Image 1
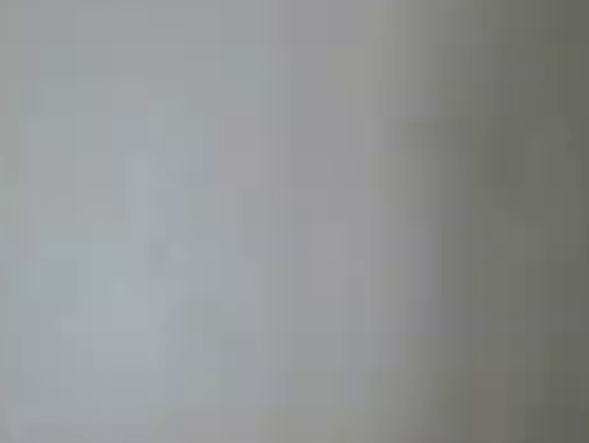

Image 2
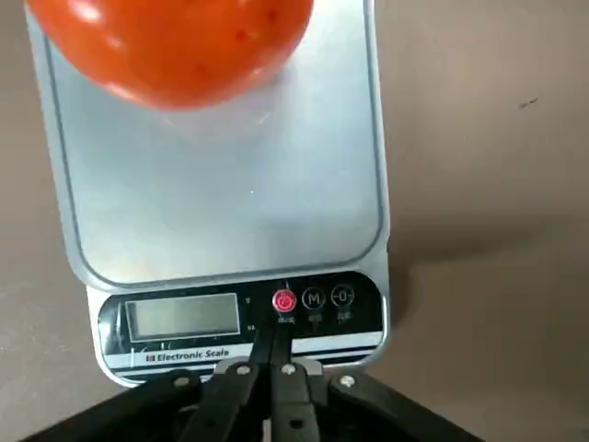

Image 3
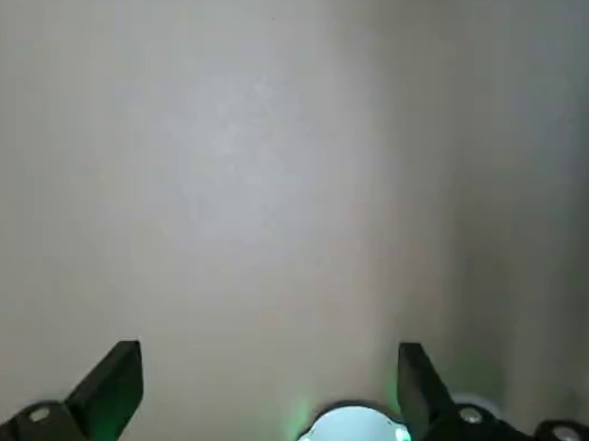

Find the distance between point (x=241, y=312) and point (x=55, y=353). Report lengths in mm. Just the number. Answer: 310
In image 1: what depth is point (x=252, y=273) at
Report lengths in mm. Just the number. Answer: 612
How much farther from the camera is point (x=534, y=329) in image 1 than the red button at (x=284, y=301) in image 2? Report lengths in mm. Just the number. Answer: 436
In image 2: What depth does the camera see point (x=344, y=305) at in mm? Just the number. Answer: 181
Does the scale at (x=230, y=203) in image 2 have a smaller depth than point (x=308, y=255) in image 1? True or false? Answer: true
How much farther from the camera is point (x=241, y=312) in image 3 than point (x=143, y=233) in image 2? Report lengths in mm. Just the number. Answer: 487
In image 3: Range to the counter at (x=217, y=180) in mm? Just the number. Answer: 560
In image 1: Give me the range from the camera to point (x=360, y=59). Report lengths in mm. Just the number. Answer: 587
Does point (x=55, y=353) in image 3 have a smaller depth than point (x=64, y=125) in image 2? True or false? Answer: false
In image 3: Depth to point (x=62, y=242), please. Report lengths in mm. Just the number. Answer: 606
